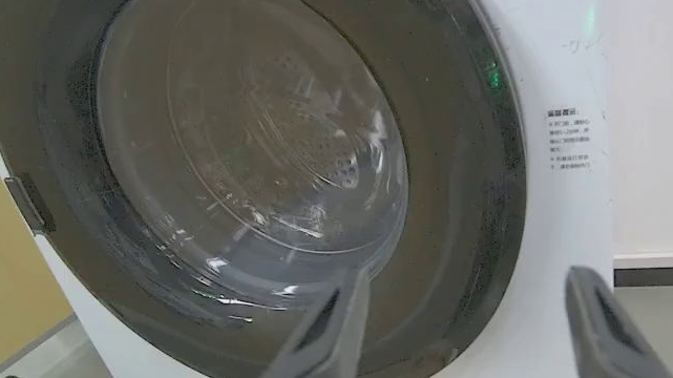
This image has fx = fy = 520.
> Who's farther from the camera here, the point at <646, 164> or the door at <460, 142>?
point at <646, 164>
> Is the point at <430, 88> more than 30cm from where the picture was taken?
yes
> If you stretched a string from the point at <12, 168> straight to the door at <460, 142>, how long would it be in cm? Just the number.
42.7
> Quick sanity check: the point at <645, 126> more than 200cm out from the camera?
no
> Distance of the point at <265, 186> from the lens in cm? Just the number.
55.4
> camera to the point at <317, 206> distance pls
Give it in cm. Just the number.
53.5
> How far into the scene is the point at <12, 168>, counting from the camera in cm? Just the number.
55.3
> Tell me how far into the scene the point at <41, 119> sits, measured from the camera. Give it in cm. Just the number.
52.9
